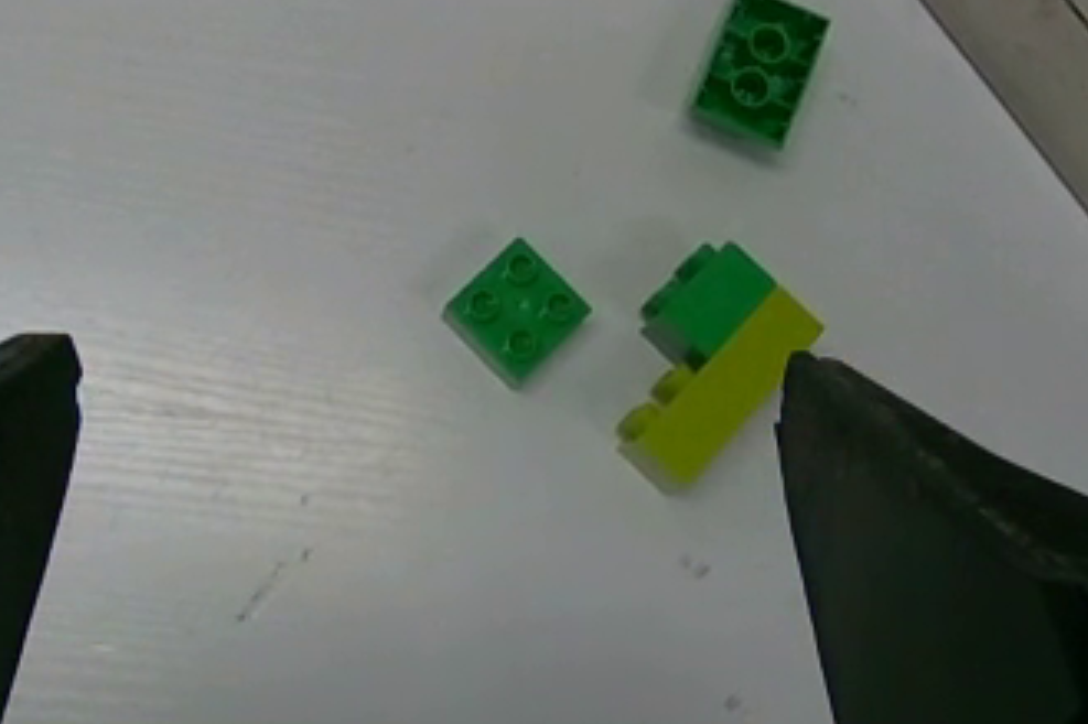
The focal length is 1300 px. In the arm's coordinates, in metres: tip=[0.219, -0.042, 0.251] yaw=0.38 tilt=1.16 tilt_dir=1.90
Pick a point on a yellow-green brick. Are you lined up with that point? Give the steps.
Yellow-green brick: at (729, 385)
Spot straight below the gripper: (359, 506)
Offset right in the image ≈ 0.103 m
Offset up in the image ≈ 0.034 m
Image right, in the arm's axes = (cos(yaw), sin(yaw)) = (cos(0.38), sin(0.38)) = (0.929, 0.371)
Image up, in the arm's axes = (-sin(yaw), cos(yaw)) = (-0.371, 0.929)
Move = offset right × image right + offset up × image up = 0.103 × (0.929, 0.371) + 0.034 × (-0.371, 0.929) = (0.083, 0.070) m
New position = tip + move = (0.219, -0.042) + (0.083, 0.070) = (0.302, 0.028) m
Distance to move = √(0.083² + 0.070²) = 0.109 m
Lined up (within 0.02 m)? 0.109 ≥ 0.02, so no
